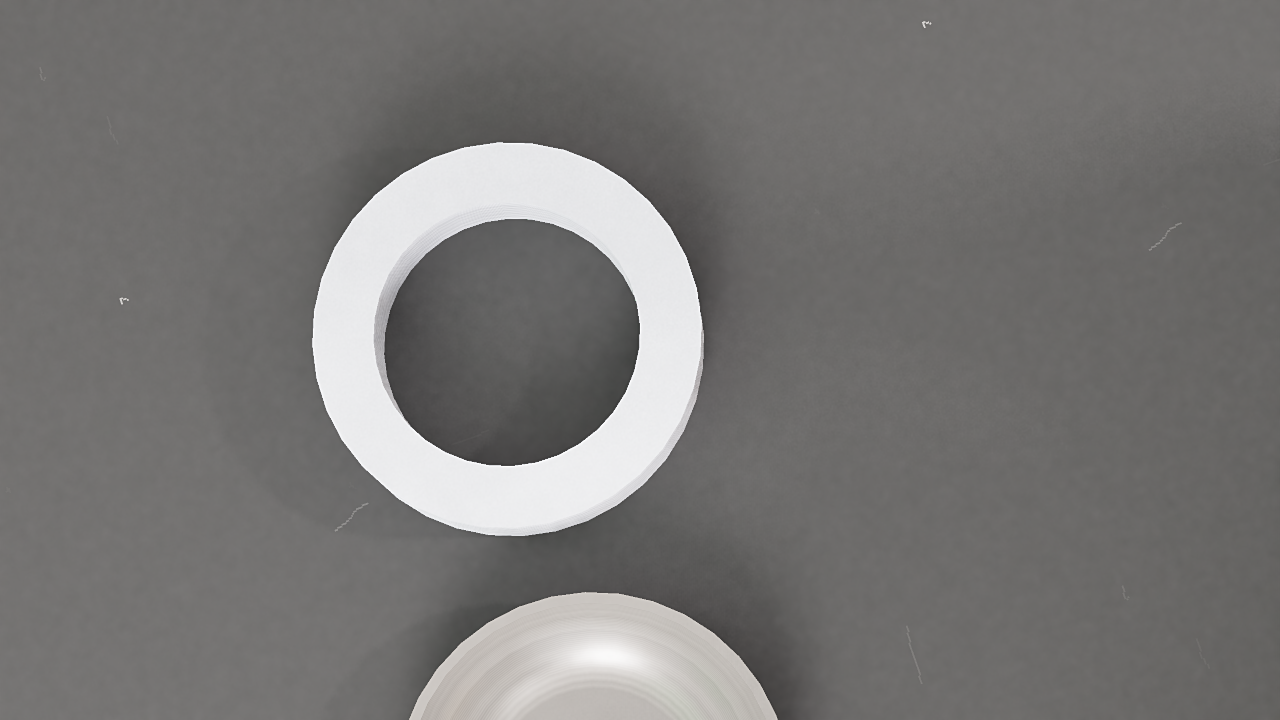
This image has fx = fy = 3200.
**I want to know how far point (31, 351) is from the camera.
(A) 163.1 centimeters (B) 94.0 centimeters (C) 491.1 centimeters (D) 283.0 centimeters**
B

**Give the depth of point (825, 135) relative to the camera.
(A) 93.8 centimeters (B) 225.1 centimeters (C) 145.3 centimeters**
A

**What's the distance from my viewpoint to point (565, 668)?
(A) 143.9 centimeters (B) 91.3 centimeters (C) 227.0 centimeters**
B

**How far back from the lens is point (620, 477)?
(A) 90.2 centimeters (B) 196.2 centimeters**
A

**Does point (151, 234) lie beyond 200 centimeters of the camera?
(A) No (B) Yes**
A

**depth of point (1269, 104)
(A) 93.3 centimeters (B) 174.7 centimeters**
A

**is point (477, 469) further away than 57 centimeters from cam
(A) No (B) Yes**
B

